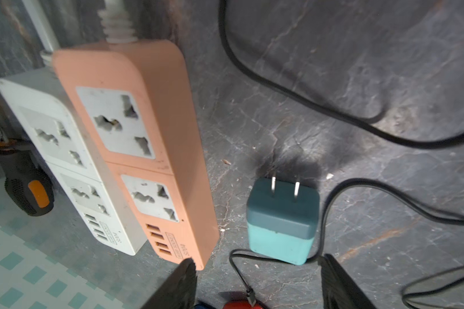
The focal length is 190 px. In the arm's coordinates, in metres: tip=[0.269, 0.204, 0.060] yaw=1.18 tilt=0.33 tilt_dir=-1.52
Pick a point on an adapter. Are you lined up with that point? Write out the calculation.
Adapter: pixel (283, 218)
Going straight down, the gripper lands at: (270, 232)
Gap right in the image ≈ 0.007 m
Gap up in the image ≈ 0.013 m
Image right, in the arm's axes = (cos(yaw), sin(yaw)) = (cos(1.18), sin(1.18)) = (0.381, 0.925)
Image up, in the arm's axes = (-sin(yaw), cos(yaw)) = (-0.925, 0.381)
Move = gap right × image right + gap up × image up = 0.007 × (0.381, 0.925) + 0.013 × (-0.925, 0.381) = (-0.009, 0.011) m
New position = tip + move = (0.269, 0.204) + (-0.009, 0.011) = (0.260, 0.215) m
Distance to move = √((-0.009)² + 0.011²) = 0.014 m
Lined up (within 0.02 m)? 0.014 < 0.02, so yes
